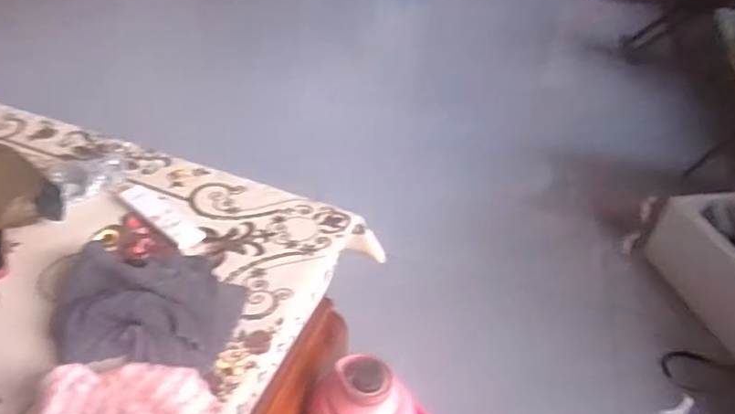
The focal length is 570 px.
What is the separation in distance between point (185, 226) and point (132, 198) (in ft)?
0.28

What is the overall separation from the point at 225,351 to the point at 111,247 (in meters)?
0.22

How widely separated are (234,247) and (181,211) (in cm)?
9.7

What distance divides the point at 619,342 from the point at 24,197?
1439mm

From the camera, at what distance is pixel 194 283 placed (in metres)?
0.60

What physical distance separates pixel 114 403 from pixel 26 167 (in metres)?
0.35

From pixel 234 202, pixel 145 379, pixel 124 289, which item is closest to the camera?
pixel 145 379

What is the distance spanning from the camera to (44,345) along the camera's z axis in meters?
0.56

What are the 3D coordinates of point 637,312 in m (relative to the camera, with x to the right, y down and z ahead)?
(0.687, 0.270, 1.491)

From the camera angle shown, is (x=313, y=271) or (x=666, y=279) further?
(x=666, y=279)

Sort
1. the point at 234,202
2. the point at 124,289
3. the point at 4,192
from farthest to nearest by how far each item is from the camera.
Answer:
the point at 234,202 → the point at 4,192 → the point at 124,289

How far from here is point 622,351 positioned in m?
1.53

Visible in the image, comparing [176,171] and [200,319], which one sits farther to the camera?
[176,171]

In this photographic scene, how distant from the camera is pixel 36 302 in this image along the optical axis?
0.60m

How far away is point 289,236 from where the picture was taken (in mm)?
732

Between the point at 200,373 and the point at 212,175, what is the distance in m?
0.35

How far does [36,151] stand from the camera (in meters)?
0.82

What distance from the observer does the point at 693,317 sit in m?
1.53

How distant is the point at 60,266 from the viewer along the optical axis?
64.7cm

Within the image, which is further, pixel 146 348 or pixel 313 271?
pixel 313 271

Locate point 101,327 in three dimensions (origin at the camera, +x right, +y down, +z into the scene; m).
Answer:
(-0.269, 0.122, 0.555)

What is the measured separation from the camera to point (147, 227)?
2.345ft

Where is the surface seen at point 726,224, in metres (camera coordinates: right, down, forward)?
(0.951, 0.049, 1.580)
